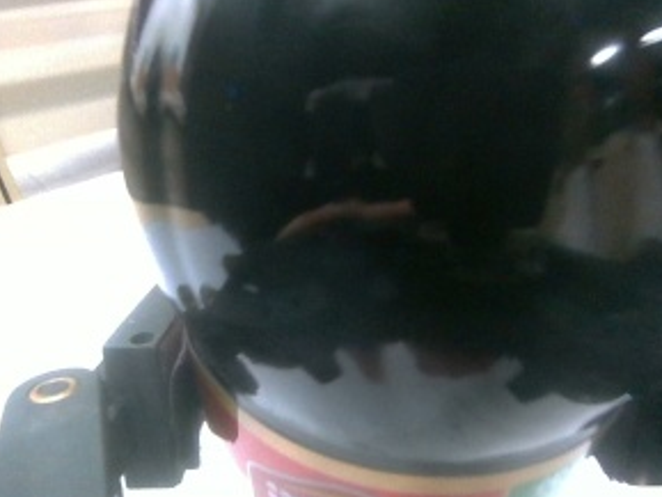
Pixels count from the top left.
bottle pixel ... (x=422, y=154)
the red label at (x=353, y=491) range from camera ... 7cm.
